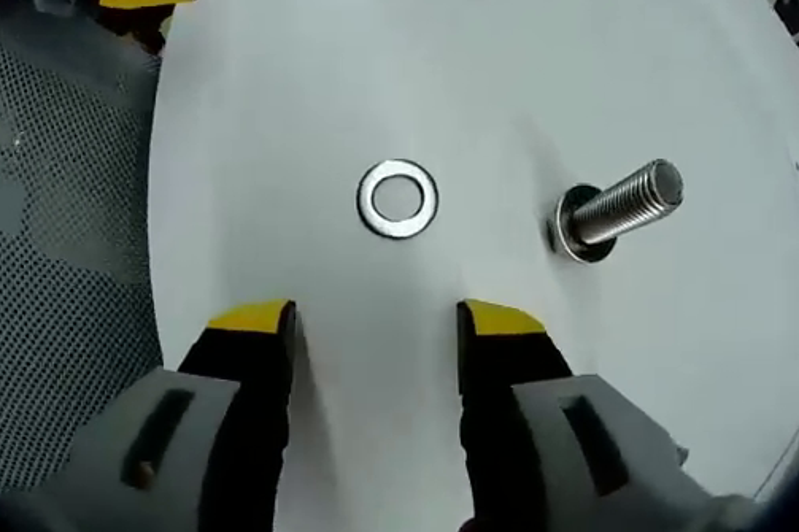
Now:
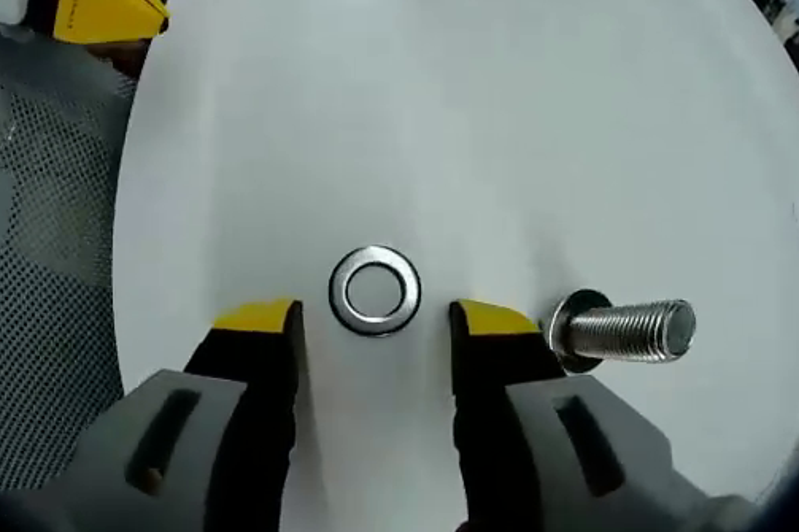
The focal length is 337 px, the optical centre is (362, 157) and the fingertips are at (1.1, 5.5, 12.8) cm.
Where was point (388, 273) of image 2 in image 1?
[408, 183]
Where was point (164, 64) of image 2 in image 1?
[187, 39]
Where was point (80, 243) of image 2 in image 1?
[96, 229]
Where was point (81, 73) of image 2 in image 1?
[109, 50]
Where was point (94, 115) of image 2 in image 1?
[122, 84]
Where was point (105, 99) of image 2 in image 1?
[133, 71]
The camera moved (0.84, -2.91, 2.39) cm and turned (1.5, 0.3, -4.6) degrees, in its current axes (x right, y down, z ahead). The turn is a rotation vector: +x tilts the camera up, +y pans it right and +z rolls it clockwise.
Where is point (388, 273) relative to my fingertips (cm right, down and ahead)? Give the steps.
In image 1: (408, 183)
Lens distortion: small
With the camera's turn undone = (408, 183) rotated by (-1.5, -0.3, 4.6) degrees = (404, 195)
Shift in y = 195 − 273 = -78 px
Pixels from centre = 195 − 157 = 38 px
Depth = (focal length × move down − pixels from centre × move ahead) ÷ shift = (337 × (-2.91) − 38 × 2.39) ÷ (-78) = (-980.67 − 90.82) ÷ (-78) = -1071.49 ÷ (-78) = 13.7 cm
Right of the camera ≈ 1.1 cm
Down from the camera ≈ 4.9 cm
From the fingertips = (right, down, depth) − fingertips = (1.1, 4.9, 13.7) − (1.1, 5.5, 12.8) = (0.0, -0.6, 0.9) cm
Would closing now pinch that exact spot? maybe
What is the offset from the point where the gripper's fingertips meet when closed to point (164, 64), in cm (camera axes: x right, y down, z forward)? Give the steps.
In image 1: (187, 39)
Lens distortion: too large to triangulate
Depth ≈ 18.7 cm
Right of the camera ≈ -13.0 cm
Down from the camera ≈ -6.1 cm
From the fingertips = (right, down, depth) − fingertips = (-13.0, -6.1, 18.7) − (1.1, 5.5, 12.8) = (-14.1, -11.6, 5.9) cm
Would closing now pinch that exact spot? no
